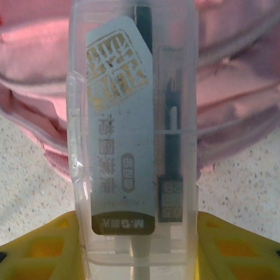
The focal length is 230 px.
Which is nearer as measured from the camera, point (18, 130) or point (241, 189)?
point (241, 189)

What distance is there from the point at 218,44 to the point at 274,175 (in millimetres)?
130

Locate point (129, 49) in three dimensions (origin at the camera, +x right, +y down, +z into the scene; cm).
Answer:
(-0.3, -2.9, 7.3)

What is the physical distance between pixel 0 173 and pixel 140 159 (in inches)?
11.61

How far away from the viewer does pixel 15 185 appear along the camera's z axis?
291mm

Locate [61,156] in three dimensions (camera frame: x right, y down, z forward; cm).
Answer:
(-6.8, 1.4, 19.6)

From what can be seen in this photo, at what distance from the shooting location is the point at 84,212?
7.8cm

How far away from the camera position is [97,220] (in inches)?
2.97

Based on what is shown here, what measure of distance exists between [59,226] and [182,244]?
0.04m

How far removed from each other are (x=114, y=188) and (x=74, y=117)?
28 millimetres

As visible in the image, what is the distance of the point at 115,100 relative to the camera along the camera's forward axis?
0.241ft

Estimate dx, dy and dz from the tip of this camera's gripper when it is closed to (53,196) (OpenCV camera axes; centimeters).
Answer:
(-10.4, 3.3, 17.9)

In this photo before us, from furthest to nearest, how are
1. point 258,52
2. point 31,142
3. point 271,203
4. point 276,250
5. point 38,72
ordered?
point 31,142 → point 271,203 → point 38,72 → point 258,52 → point 276,250

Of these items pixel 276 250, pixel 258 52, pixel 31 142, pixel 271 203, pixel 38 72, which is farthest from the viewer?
pixel 31 142

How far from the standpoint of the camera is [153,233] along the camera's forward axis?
0.07 m

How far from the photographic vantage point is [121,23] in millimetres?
74

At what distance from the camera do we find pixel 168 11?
77 mm

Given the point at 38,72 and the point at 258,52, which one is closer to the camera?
the point at 258,52

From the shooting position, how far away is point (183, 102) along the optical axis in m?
0.08

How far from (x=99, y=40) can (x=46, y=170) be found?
23.7 cm

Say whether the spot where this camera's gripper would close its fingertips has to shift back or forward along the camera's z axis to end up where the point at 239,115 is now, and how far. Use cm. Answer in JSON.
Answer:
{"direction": "forward", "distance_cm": 4.5}

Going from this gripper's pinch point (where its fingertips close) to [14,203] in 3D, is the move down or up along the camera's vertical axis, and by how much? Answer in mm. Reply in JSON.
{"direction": "down", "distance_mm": 47}

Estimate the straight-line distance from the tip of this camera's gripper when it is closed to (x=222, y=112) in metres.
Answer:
0.09

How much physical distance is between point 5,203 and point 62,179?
0.323 feet

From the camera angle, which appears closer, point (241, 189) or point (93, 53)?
point (93, 53)

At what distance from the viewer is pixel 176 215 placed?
0.08m

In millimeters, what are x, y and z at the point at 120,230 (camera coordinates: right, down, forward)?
(-6, 30, 75)
